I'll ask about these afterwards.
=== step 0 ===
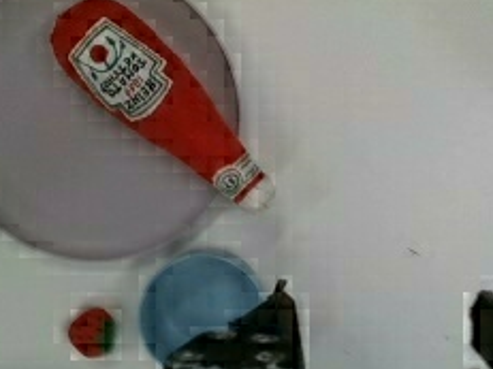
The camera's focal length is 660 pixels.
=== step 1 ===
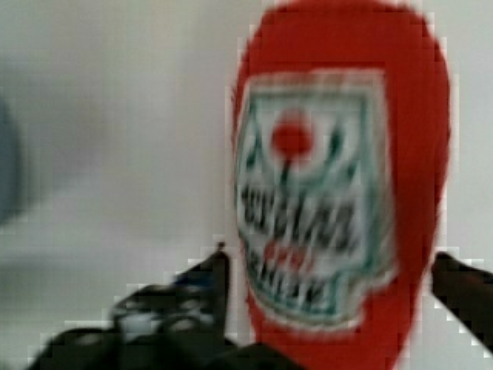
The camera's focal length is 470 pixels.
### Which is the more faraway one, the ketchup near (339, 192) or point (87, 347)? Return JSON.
{"value": "ketchup near (339, 192)"}

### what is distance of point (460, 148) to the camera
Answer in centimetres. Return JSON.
{"value_cm": 18.6}

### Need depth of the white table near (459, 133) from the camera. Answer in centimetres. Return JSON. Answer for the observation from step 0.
{"value_cm": 56.9}

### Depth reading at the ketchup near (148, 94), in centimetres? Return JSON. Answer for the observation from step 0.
{"value_cm": 50.2}

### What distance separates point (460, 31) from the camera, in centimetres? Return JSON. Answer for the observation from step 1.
{"value_cm": 18.3}

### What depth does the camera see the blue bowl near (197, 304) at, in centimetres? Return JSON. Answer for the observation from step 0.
{"value_cm": 54.3}

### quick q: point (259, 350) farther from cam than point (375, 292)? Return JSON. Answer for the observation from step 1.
{"value": false}

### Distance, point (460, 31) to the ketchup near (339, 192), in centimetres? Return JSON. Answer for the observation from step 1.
{"value_cm": 9.1}

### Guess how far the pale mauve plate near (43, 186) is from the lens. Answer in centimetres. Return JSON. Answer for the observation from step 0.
{"value_cm": 55.0}

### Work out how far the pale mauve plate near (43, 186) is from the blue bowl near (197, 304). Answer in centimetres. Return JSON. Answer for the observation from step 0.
{"value_cm": 16.0}

